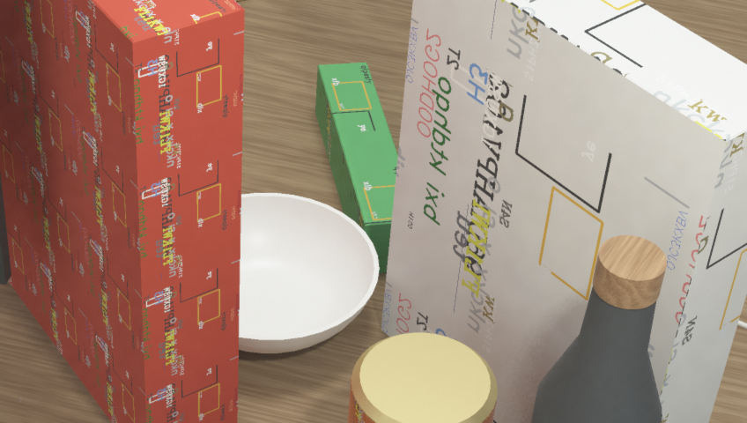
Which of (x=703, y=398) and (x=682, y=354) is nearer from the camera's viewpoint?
(x=682, y=354)

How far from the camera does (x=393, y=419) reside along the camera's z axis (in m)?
0.77

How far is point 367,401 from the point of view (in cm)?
77.9

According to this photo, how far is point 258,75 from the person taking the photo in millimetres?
1178

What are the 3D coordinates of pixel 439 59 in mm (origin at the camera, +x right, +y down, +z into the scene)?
(34, -80, 826)

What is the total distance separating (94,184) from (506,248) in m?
0.22

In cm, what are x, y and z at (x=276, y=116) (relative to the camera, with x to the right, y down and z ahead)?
(-7.0, -6.8, 114.0)

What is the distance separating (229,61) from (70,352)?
26.7 cm

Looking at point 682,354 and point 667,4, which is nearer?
point 682,354

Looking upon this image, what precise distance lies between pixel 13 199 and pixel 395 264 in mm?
227

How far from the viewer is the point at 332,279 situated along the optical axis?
994mm

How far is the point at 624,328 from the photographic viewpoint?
0.70 metres

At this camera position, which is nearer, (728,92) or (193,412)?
(728,92)

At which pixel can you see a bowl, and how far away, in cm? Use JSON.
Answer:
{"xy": [299, 272], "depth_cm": 100.5}

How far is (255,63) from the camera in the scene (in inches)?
46.86

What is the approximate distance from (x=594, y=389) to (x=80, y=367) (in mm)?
338

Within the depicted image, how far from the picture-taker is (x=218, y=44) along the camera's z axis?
72.4cm

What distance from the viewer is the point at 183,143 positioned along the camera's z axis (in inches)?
29.39
